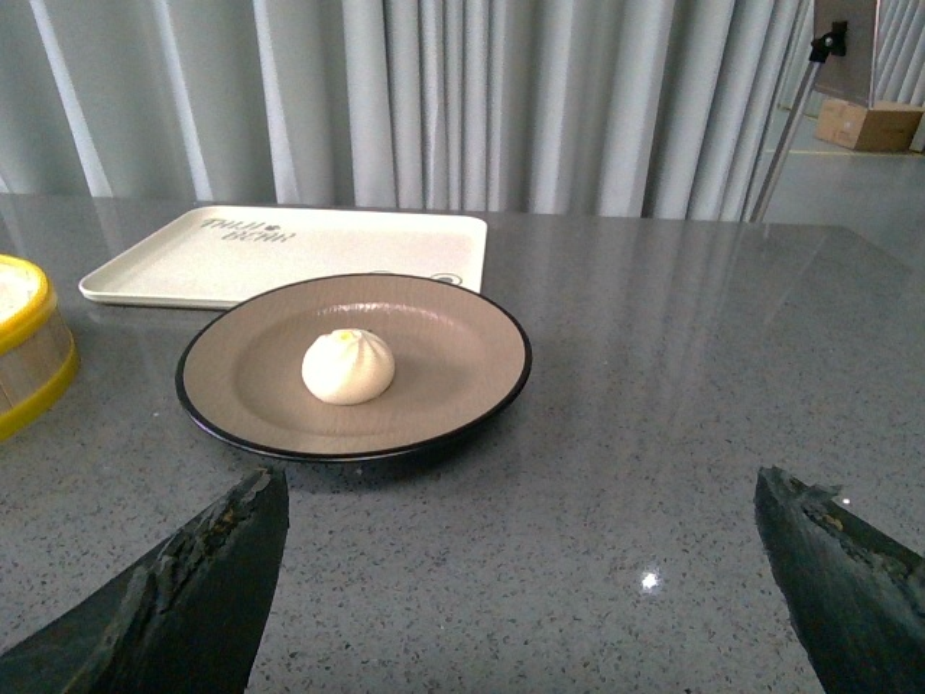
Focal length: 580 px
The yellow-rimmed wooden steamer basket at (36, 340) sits forty centimetres from the gripper's fingertips.
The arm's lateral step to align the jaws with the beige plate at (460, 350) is one centimetre to the left.
